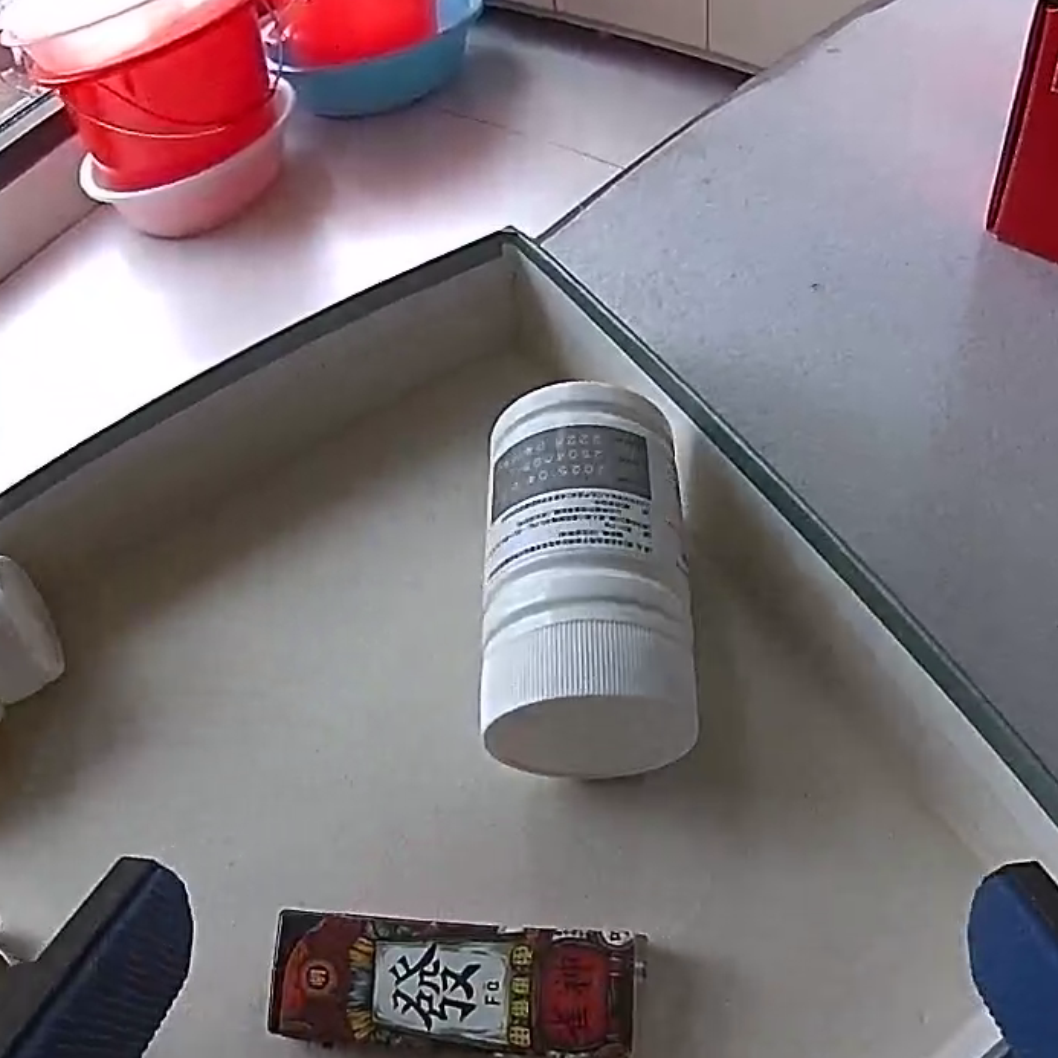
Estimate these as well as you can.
If the robot collected items in top-down order as shown in the photo, which of the printed block located at x=457, y=985 or the white bottle located at x=587, y=576 would be collected later?
Answer:
The printed block
If the camera were level and pointing due north, would the shallow tray located at x=878, y=616 be toward the west or east?
Answer:
East
Because of the shallow tray located at x=878, y=616, which side of the frame is the risky lane, left or right?
Answer:
Right
